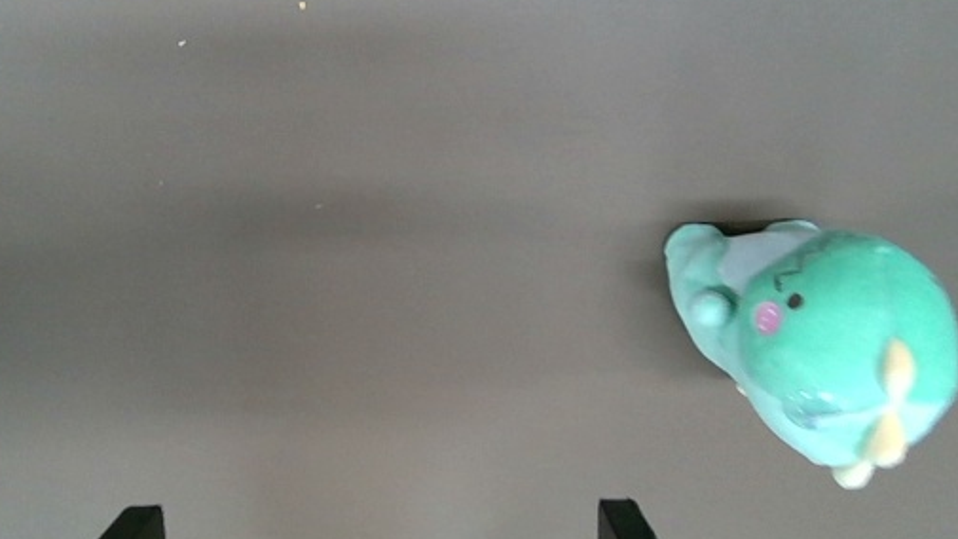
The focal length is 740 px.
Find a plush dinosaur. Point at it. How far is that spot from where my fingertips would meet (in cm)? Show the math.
Where the fingertips would meet: at (383, 515), depth ≈ 16.4 cm
Plush dinosaur: at (820, 350), depth ≈ 35.3 cm
Ahead = object depth − fingertip depth = 35.3 − 16.4 = 18.9 cm
Right of the fingertips ≈ 19.9 cm
Down from the fingertips ≈ -1.0 cm
Distance = √(ahead² + right² + down²) = √(18.9² + 19.9² + (-1.0)²) = 27.5 cm
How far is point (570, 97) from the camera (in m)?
0.47
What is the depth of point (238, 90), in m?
0.48
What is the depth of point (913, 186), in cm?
48.5
